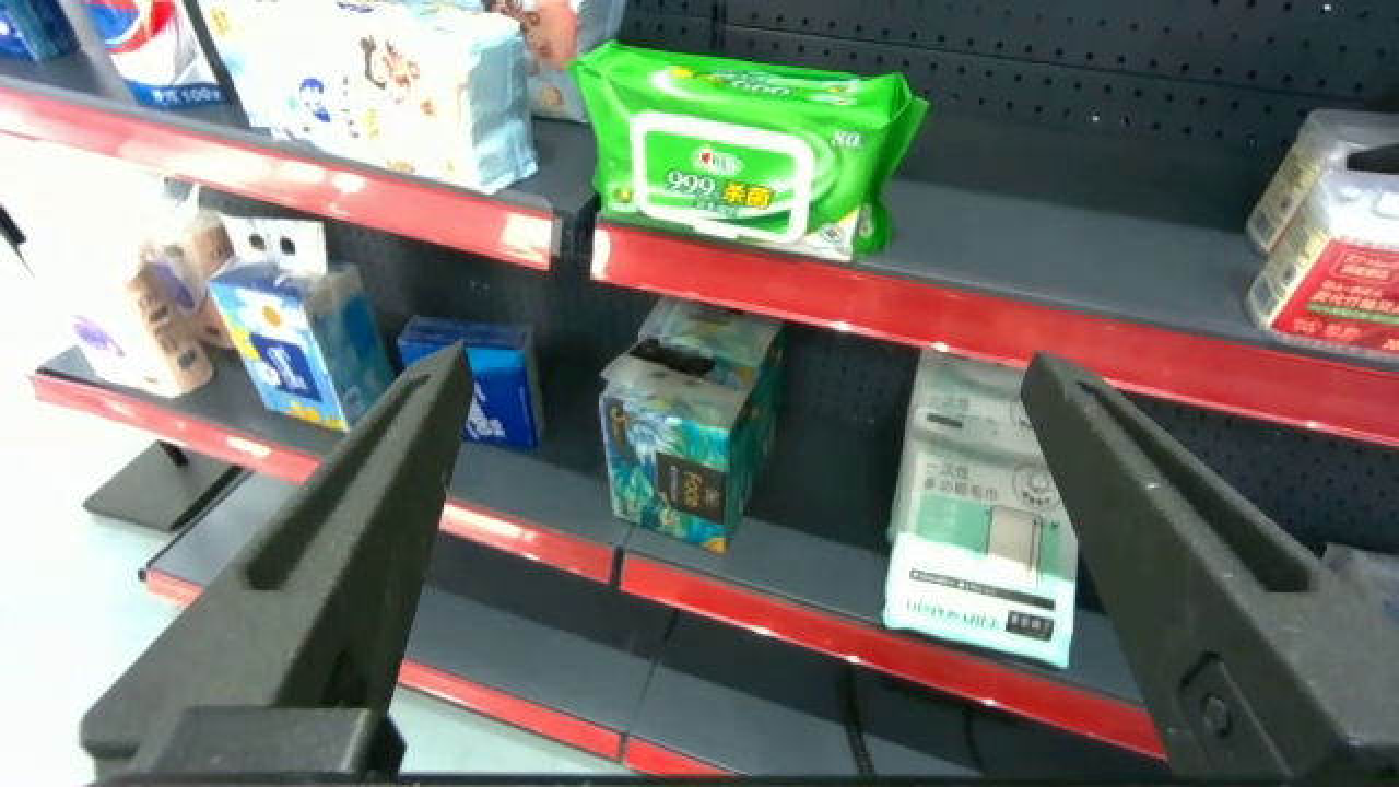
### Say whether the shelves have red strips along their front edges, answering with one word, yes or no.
Yes

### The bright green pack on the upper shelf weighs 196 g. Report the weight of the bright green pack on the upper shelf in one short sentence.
The bright green pack weighs 196 g.

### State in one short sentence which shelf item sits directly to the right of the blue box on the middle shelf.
The teal floral box labelled "Face" is to the right of the blue box.

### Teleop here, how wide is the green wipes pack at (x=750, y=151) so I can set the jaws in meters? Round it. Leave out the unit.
0.11

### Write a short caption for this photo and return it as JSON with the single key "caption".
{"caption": "Gripper jaws in front of dark store shelves with red edges, stocked with tissues, wipes and other packaged goods"}

